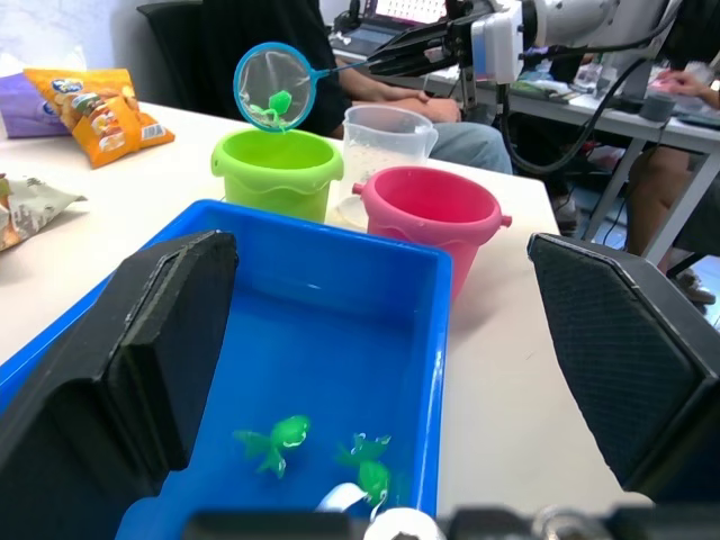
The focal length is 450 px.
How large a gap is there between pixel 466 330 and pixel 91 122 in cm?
48.7

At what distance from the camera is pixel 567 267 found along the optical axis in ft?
0.272

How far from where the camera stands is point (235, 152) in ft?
1.324

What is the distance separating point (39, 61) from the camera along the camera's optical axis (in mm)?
699

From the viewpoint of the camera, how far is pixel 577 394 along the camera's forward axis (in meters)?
0.081

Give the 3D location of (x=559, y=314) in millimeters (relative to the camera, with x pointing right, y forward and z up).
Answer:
(41, 87, -8)

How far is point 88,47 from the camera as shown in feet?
2.557

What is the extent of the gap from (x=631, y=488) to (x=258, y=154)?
0.411 metres

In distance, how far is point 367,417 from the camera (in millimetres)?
257

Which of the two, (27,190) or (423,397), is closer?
(423,397)

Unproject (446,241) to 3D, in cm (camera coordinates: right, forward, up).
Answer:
(6.5, 31.6, 2.3)

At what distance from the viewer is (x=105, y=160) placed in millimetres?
530

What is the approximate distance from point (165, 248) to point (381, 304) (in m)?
0.261

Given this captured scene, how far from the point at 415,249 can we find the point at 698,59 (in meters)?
0.289

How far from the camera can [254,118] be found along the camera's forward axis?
381 mm

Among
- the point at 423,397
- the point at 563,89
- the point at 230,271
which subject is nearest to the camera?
the point at 230,271

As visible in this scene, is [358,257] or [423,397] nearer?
[423,397]
